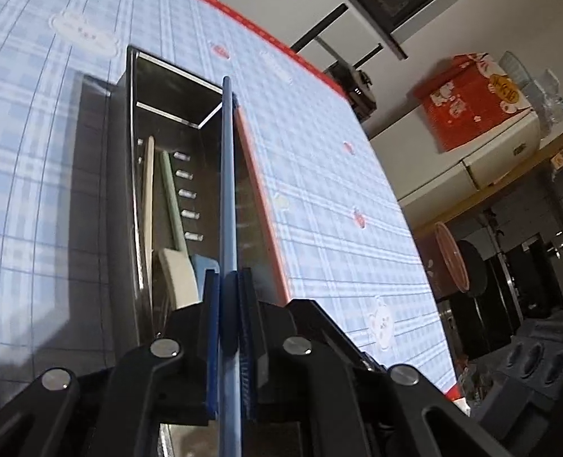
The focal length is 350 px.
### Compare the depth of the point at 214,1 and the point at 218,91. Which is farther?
The point at 214,1

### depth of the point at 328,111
About 22 in

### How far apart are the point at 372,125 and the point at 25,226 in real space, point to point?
About 87 in

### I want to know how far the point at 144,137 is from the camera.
About 9 in

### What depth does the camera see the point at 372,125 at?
About 83 in

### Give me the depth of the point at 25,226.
About 5 in

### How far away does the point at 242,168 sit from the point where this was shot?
About 9 in

